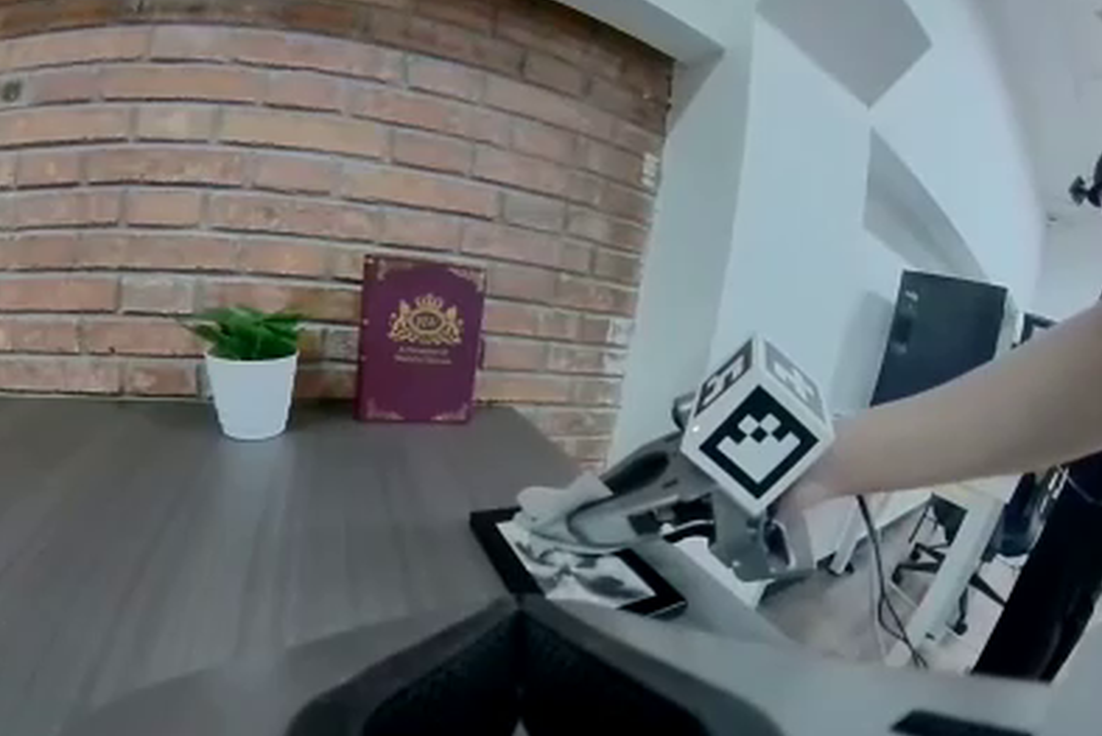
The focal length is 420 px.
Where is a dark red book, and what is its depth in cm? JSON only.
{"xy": [418, 309], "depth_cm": 54.3}
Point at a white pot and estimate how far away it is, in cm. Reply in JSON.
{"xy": [250, 393], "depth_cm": 43.0}
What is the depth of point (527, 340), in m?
0.713
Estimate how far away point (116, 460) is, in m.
0.343
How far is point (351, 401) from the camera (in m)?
0.630
